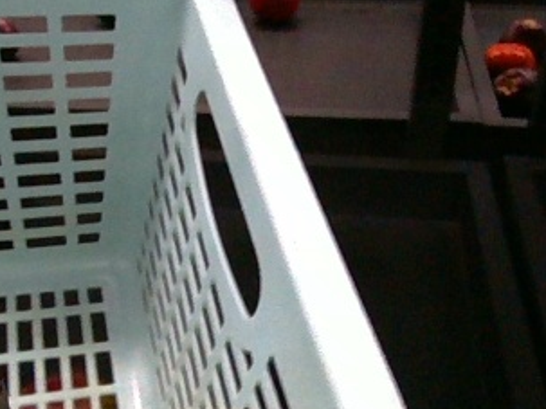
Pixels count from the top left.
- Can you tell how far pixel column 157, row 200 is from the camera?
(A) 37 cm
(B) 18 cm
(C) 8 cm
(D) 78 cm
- A
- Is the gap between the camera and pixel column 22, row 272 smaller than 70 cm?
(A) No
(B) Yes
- B
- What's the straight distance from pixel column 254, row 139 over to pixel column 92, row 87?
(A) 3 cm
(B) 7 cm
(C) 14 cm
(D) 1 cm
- C
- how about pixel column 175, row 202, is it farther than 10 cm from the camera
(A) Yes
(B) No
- A
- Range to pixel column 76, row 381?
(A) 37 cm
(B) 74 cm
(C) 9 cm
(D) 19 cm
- A
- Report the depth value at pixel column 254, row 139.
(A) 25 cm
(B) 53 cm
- A
